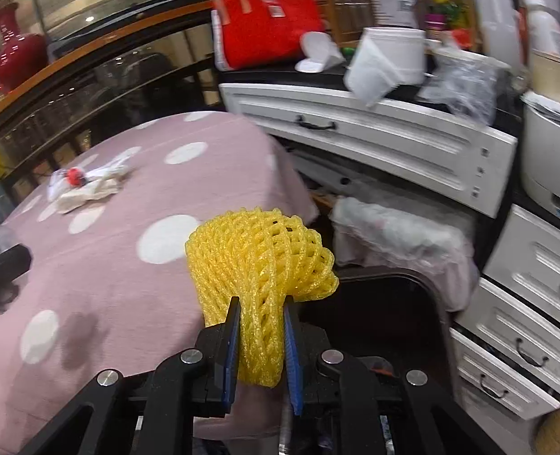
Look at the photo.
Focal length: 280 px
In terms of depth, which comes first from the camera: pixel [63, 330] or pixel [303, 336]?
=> pixel [303, 336]
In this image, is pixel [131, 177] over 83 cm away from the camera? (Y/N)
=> N
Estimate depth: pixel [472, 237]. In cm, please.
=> 44.4 cm
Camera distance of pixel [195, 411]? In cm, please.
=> 6.0 cm
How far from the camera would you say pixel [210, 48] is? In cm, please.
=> 129.3 cm
